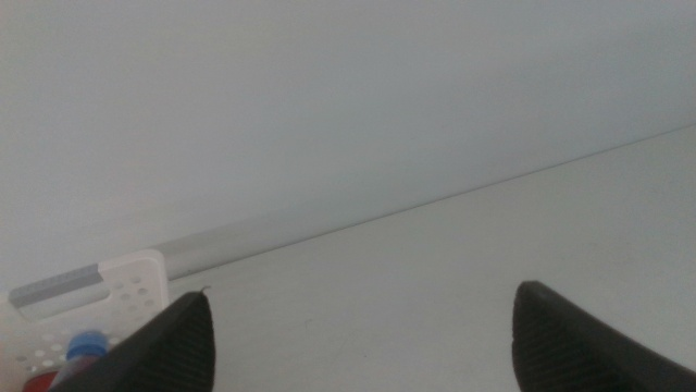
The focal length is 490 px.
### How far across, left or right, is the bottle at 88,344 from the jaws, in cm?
left by 24.3 cm

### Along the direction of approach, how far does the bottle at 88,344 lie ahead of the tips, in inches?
10.9 in

